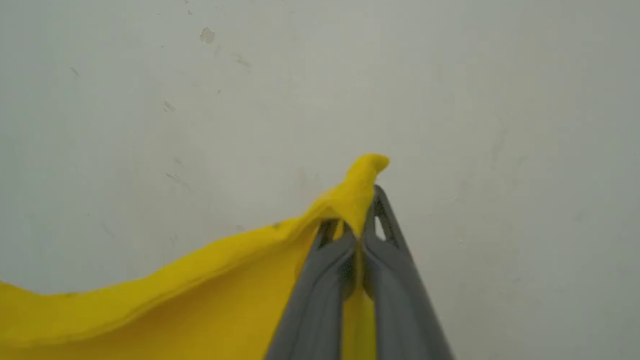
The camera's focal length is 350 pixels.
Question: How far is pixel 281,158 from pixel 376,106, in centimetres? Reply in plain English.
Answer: Somewhere around 12.8 centimetres.

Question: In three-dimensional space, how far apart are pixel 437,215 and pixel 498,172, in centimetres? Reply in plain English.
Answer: Around 8.8 centimetres, point to point.

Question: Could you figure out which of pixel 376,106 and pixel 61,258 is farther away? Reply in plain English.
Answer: I'd go with pixel 61,258.

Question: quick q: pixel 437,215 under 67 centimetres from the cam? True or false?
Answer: true

